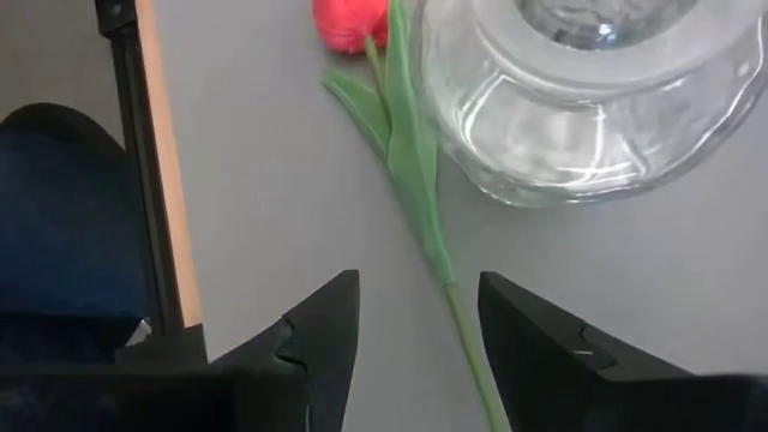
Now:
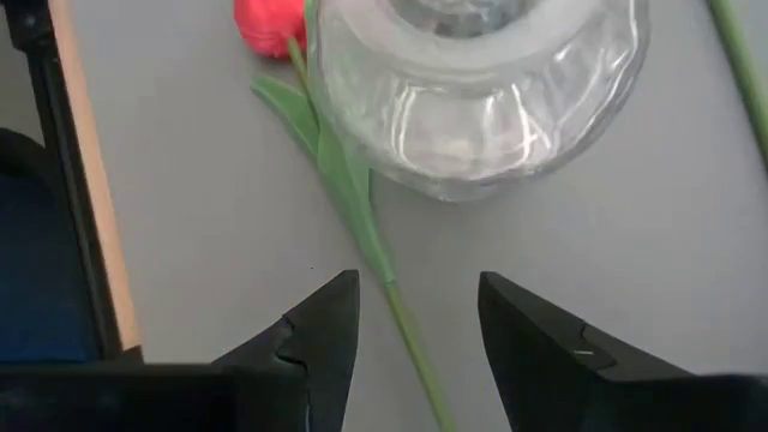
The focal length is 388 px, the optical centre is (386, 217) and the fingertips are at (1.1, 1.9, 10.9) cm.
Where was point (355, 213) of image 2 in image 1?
[422, 211]
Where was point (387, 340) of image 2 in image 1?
[443, 340]
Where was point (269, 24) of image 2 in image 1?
[349, 21]
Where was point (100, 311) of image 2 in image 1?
[164, 290]
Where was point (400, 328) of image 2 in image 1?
[458, 330]
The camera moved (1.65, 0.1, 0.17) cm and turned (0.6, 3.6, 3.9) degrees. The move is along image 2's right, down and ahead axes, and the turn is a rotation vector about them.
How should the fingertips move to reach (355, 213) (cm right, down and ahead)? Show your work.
Match in image 1: (422, 211)
Lens distortion: small
Without the rotation = (422, 211) rotated by (-0.6, -3.6, -3.9) degrees = (397, 213)
Shift in x = 397 - 355 = 42 px
Pixels from centre = 397 - 386 = 11 px
Depth = (focal length · move right - pixels from centre · move ahead) / shift = (388 · 1.65 - 11 · 0.17) / 42 = (640.2 - 1.87) / 42 = 638.33 / 42 = 15.2 cm
Right of the camera = (x - centre x) · depth / focal length = (355 - 386) · 15.2 / 388 = -1.2 cm
Down from the camera = (y - centre y) · depth / focal length = (213 - 217) · 15.2 / 388 = -0.2 cm
From the fingertips = (right, down, depth) - fingertips = (-1.2, -0.2, 15.2) - (1.1, 1.9, 10.9) = (-2.3, -2.1, 4.3) cm
Between the fingers? no
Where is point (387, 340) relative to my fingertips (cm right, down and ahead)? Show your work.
Match in image 1: (443, 340)
Lens distortion: small
Without the rotation = (443, 340) rotated by (-0.6, -3.6, -3.9) degrees = (427, 340)
Shift in x = 427 - 387 = 40 px
Pixels from centre = 427 - 386 = 41 px
Depth = (focal length · move right - pixels from centre · move ahead) / shift = (388 · 1.65 - 41 · 0.17) / 40 = (640.2 - 6.97) / 40 = 633.23 / 40 = 15.8 cm
Right of the camera = (x - centre x) · depth / focal length = (387 - 386) · 15.8 / 388 = 0.0 cm
Down from the camera = (y - centre y) · depth / focal length = (340 - 217) · 15.8 / 388 = 5.0 cm
From the fingertips = (right, down, depth) - fingertips = (0.0, 5.0, 15.8) - (1.1, 1.9, 10.9) = (-1.1, 3.1, 4.9) cm
Between the fingers? no
